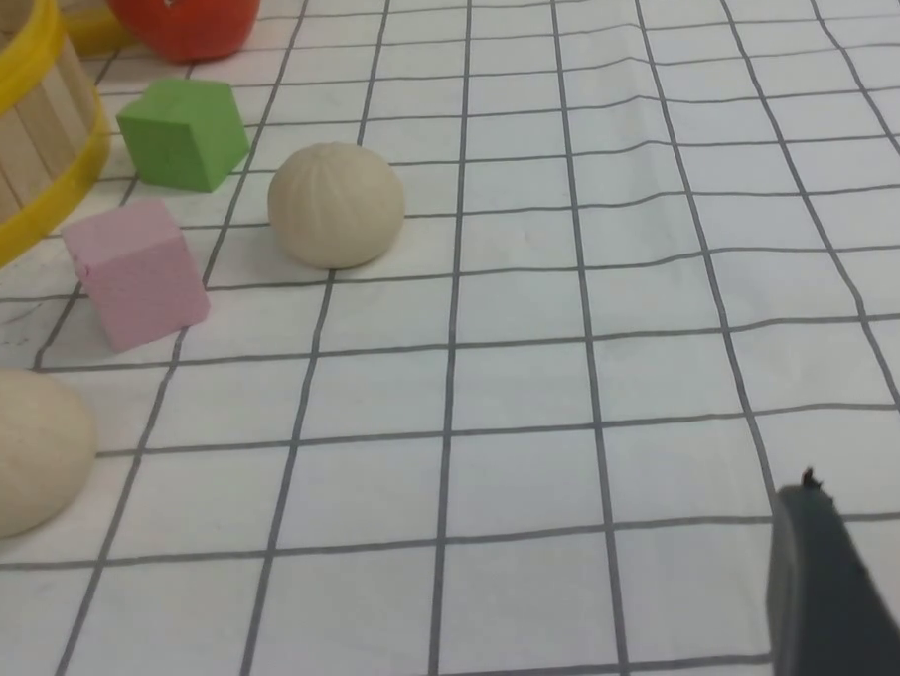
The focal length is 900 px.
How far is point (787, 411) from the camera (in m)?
0.286
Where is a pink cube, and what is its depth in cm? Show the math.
Pixel: (126, 245)
Opposite edges: (112, 211), (163, 336)
Apparent size = √((163 − 112)² + (336 − 211)²) = 135 px
Actual size ≈ 4.6 cm
Depth = focal length × actual size ÷ apparent size = 900 × 4.6 ÷ 135 = 30.7 cm
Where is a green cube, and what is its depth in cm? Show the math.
Pixel: (184, 132)
Opposite edges: (165, 78), (204, 191)
Apparent size = √((204 − 165)² + (191 − 78)²) = 120 px
Actual size ≈ 5.2 cm
Depth = focal length × actual size ÷ apparent size = 900 × 5.2 ÷ 120 = 39.0 cm
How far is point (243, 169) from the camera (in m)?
0.404
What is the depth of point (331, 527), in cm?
26.2
